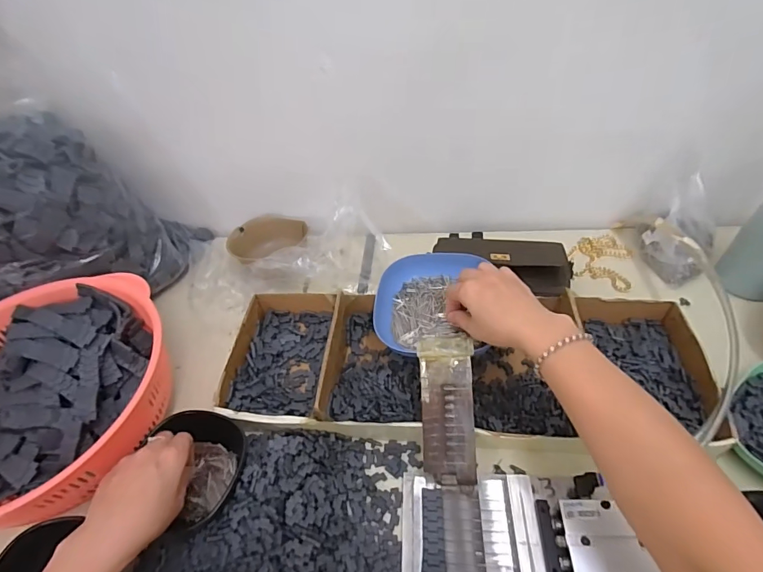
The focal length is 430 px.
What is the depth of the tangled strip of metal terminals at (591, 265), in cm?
59.8
